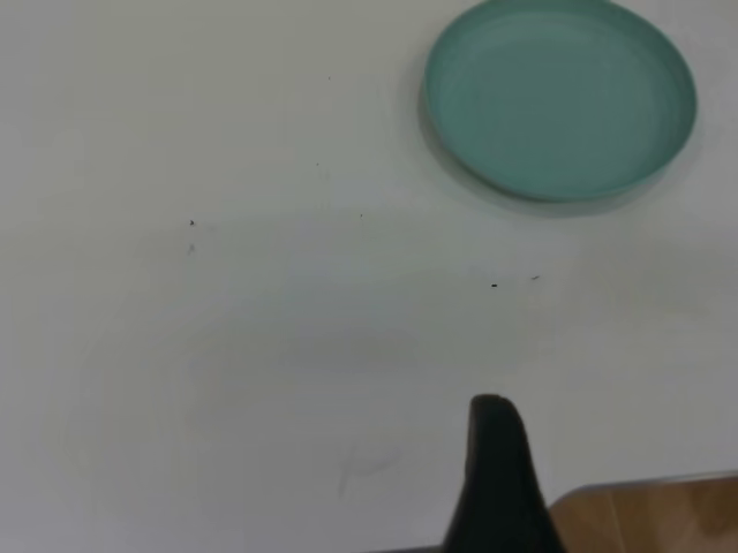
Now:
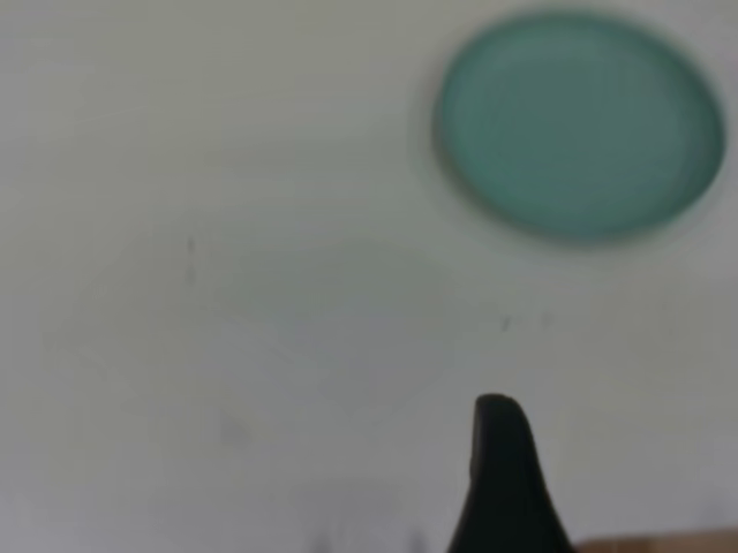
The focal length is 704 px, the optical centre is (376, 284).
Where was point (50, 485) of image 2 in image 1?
[63, 449]
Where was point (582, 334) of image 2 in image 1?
[571, 293]
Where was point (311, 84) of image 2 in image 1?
[305, 82]
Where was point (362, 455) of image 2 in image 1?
[364, 411]
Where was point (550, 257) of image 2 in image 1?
[536, 225]
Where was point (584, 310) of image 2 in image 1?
[571, 271]
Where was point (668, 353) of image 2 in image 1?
[654, 306]
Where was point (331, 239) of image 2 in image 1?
[328, 216]
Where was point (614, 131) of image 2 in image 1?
[590, 111]
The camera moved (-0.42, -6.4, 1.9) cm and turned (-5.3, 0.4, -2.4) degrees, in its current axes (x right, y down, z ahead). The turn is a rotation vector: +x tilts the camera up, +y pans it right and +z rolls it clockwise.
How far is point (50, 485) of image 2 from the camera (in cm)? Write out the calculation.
Same point in image 1: (63, 449)
Lens distortion: small
With the camera's turn undone = (63, 449) rotated by (5.3, -0.4, 2.4) degrees = (57, 369)
Parallax in y = 369 - 485 = -116 px
Pixels from centre = 369 - 284 = 85 px
Depth = (focal length · move down - pixels from centre · move ahead) / parallax = (704 · (-6.4) - 85 · 1.9) / (-116) = (-4505.6 - 161.5) / (-116) = -4667.1 / (-116) = 40.2 cm
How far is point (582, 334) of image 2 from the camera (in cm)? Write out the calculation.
Same point in image 1: (571, 293)
Lens distortion: small
With the camera's turn undone = (571, 293) rotated by (5.3, -0.4, 2.4) degrees = (567, 236)
Parallax in y = 236 - 334 = -98 px
Pixels from centre = 236 - 284 = -48 px
Depth = (focal length · move down - pixels from centre · move ahead) / parallax = (704 · (-6.4) - (-48) · 1.9) / (-98) = (-4505.6 - (-91.2)) / (-98) = -4414.4 / (-98) = 45.0 cm
